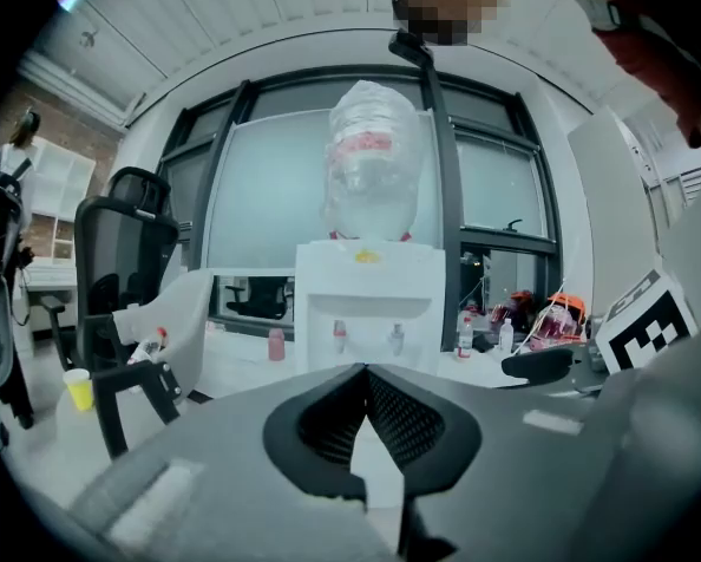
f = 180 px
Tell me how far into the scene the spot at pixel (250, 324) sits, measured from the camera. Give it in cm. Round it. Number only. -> 108
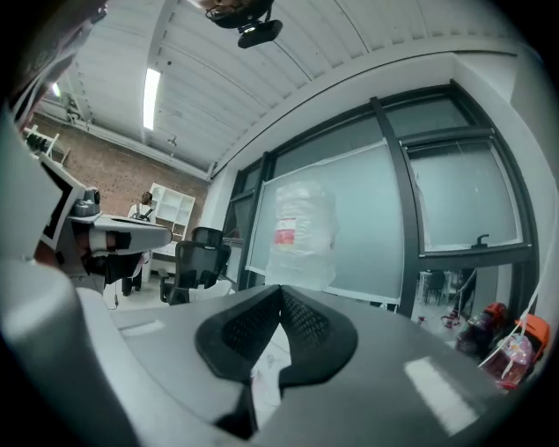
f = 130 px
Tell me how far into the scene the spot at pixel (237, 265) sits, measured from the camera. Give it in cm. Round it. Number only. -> 208
